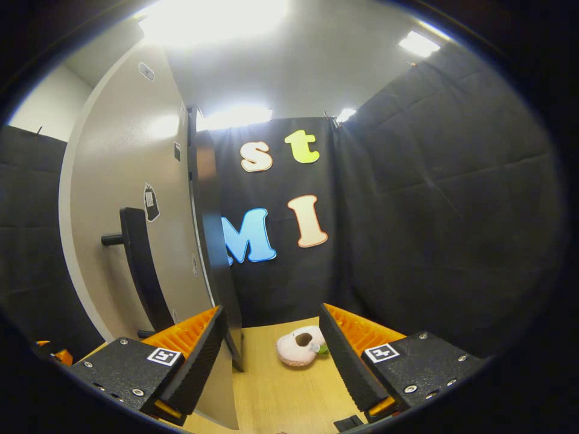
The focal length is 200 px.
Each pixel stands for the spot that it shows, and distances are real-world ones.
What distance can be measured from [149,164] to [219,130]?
0.983 meters

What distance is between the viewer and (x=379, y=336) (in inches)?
3.22

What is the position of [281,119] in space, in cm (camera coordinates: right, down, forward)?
(-3.3, -70.4, 107.6)

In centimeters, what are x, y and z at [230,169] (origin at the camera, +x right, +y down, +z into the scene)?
(-31.2, -28.9, 96.4)

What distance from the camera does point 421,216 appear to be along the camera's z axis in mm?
591

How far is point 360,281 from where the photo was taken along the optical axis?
2.876ft

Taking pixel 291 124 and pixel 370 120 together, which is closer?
pixel 370 120

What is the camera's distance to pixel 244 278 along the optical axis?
87.6 cm

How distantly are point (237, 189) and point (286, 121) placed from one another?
1.957 feet

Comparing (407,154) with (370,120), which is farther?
(370,120)

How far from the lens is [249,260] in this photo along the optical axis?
893 mm

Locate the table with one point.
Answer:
[276,398]

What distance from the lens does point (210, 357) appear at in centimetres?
8.1

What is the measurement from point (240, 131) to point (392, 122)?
834mm

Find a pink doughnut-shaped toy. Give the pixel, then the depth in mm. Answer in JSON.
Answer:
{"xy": [300, 346], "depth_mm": 513}

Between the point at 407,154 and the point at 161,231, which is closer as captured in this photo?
the point at 161,231

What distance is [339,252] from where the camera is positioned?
37.22 inches

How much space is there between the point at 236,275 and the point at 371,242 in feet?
2.200

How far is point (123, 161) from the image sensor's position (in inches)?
5.40
